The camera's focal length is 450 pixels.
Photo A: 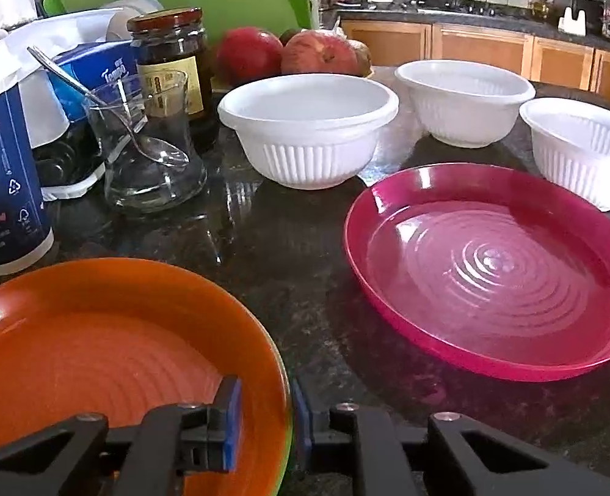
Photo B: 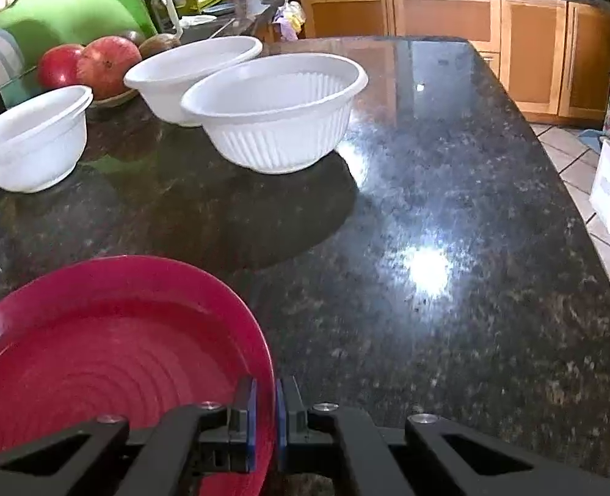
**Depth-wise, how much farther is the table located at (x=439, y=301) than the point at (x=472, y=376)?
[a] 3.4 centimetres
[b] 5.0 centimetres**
[a] 3.4 centimetres

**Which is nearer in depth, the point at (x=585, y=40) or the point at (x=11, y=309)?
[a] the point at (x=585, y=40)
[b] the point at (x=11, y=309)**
[b] the point at (x=11, y=309)

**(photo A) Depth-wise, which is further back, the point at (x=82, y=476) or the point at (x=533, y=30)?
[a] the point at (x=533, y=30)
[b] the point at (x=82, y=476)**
[a] the point at (x=533, y=30)

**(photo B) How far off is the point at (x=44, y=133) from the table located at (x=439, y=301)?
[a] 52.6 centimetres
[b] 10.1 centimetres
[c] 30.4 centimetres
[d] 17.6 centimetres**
[c] 30.4 centimetres

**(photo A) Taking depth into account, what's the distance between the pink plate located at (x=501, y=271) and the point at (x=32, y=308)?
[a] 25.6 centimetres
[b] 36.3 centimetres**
[a] 25.6 centimetres

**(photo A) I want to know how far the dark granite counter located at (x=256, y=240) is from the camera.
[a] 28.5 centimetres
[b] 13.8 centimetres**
[a] 28.5 centimetres

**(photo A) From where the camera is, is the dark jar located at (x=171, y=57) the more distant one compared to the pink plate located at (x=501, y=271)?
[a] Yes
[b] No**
[a] Yes

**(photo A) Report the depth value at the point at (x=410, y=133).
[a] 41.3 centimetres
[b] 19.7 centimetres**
[a] 41.3 centimetres

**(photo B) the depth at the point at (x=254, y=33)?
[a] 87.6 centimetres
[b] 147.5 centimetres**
[b] 147.5 centimetres

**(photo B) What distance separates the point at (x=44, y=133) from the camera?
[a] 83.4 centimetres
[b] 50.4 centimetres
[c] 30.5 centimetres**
[c] 30.5 centimetres

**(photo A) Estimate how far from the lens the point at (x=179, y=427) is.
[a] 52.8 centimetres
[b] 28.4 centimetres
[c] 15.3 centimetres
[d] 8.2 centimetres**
[d] 8.2 centimetres

